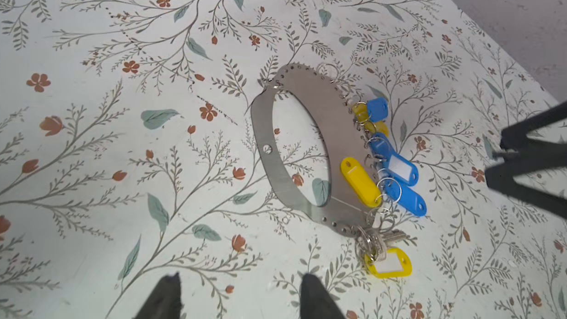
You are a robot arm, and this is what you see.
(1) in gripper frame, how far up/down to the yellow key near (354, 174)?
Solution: Down 0.092 meters.
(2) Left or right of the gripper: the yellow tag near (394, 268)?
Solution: Right.
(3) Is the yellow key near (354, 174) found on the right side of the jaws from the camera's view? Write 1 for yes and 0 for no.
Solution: 1
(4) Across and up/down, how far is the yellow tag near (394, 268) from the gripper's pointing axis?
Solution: Right 0.138 meters / down 0.143 meters.
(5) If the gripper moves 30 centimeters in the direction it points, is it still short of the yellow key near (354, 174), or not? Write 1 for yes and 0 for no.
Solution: 0
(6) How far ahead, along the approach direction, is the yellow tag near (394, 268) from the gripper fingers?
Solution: About 0.120 meters.
